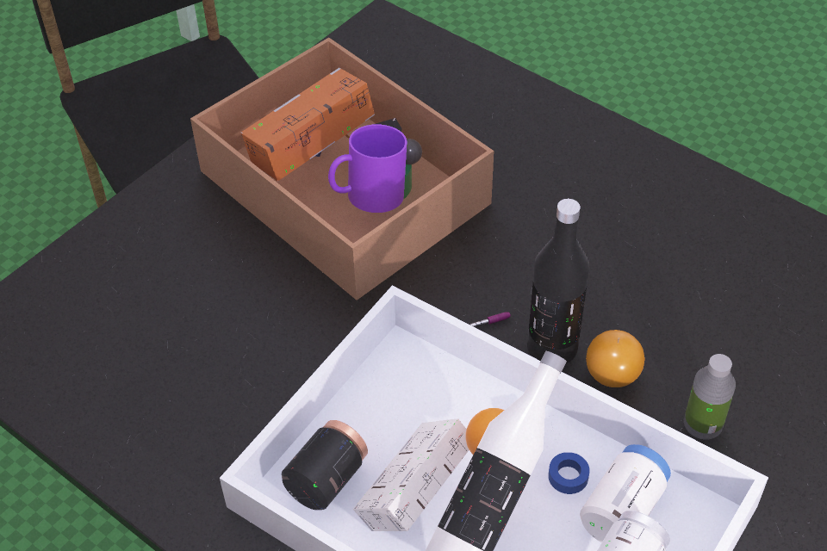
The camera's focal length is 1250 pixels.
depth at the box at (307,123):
1.99 metres
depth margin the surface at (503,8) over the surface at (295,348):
2.03 metres
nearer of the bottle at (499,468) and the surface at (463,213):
The bottle at (499,468)
